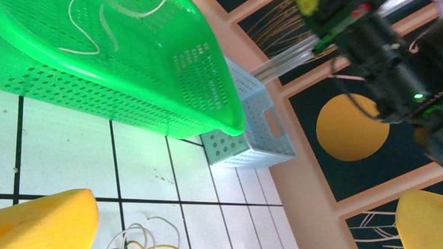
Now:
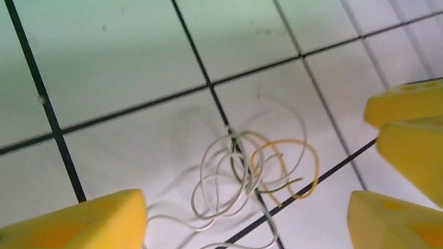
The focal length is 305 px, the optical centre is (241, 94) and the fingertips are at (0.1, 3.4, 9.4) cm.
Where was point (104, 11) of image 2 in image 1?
[70, 129]
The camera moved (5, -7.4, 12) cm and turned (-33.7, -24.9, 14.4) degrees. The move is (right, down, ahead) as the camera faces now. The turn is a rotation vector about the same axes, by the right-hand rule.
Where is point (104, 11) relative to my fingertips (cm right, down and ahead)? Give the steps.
Same point in image 1: (70, 129)
Lens distortion: small
Corrected for the turn = (70, 129) rotated by (33.7, 24.9, -14.4) degrees = (203, -30)
Shift in x = 203 − 104 = 99 px
Pixels from centre = 203 − 241 = -38 px
Depth = (focal length × move right − pixels from centre × move ahead) ÷ shift = (305 × 5 − (-38) × 12) ÷ 99 = (1525 − (-456)) ÷ 99 = 1981 ÷ 99 = 20.0 cm
Right of the camera = (x − centre x) × depth ÷ focal length = (104 − 241) × 20.0 ÷ 305 = -9.0 cm
Down from the camera = (y − centre y) × depth ÷ focal length = (11 − 94) × 20.0 ÷ 305 = -5.4 cm
From the fingertips = (right, down, depth) − fingertips = (-9.0, -5.4, 20.0) − (0.1, 3.4, 9.4) = (-9.1, -8.8, 10.6) cm
Between the fingers? no
